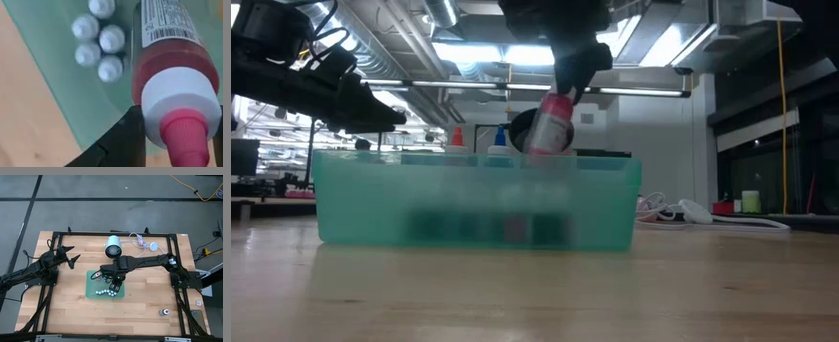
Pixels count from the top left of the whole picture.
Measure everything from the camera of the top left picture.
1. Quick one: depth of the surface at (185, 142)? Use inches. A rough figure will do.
3
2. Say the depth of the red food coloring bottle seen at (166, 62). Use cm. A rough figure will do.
10
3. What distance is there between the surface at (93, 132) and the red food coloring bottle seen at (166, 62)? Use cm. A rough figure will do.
19
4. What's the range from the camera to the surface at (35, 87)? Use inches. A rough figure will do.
11
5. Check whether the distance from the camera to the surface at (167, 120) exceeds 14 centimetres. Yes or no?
No
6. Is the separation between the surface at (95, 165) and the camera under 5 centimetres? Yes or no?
No
